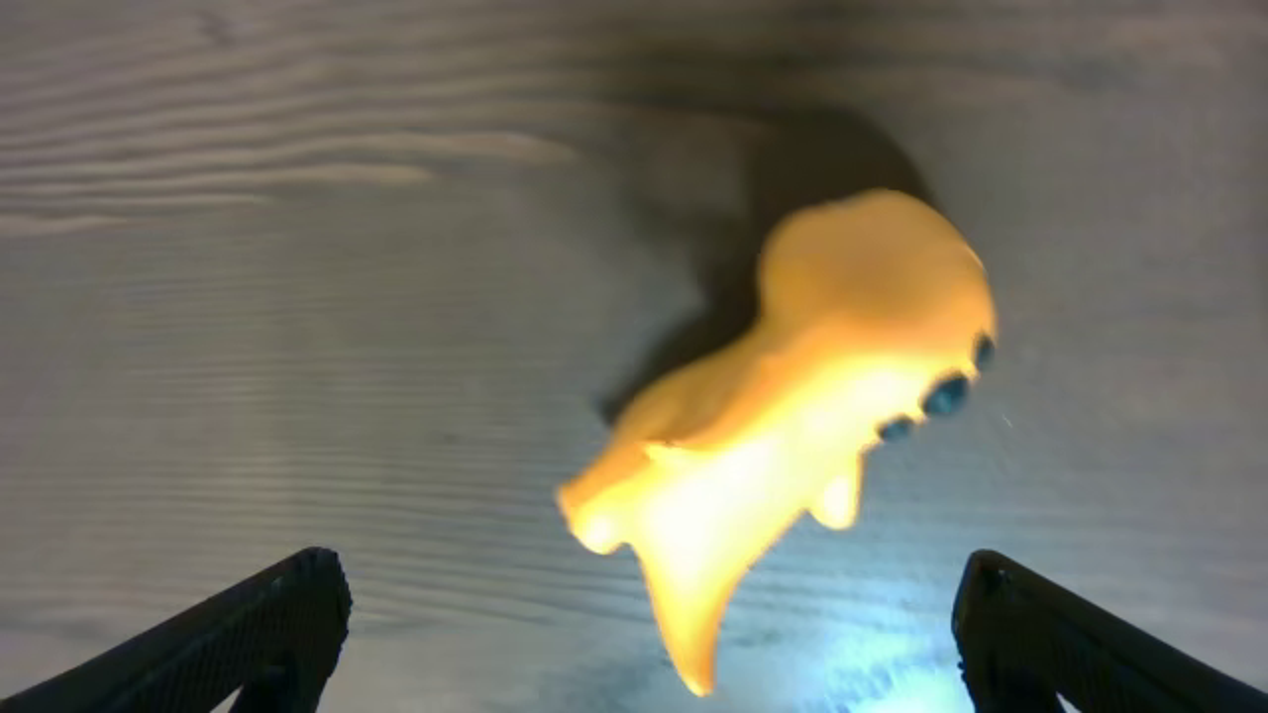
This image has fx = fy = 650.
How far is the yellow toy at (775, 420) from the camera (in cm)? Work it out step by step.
Real size ~ 12.6 cm
Endpoints: (644, 572), (948, 222)
Size in pixels = sqrt((948 - 644)**2 + (572 - 222)**2) = 464 px
Depth = focal length * real size / size in pixels = 650 * 12.6 / 464 = 17.7 cm
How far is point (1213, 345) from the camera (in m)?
0.200
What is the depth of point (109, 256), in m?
0.284
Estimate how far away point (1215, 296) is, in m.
0.198
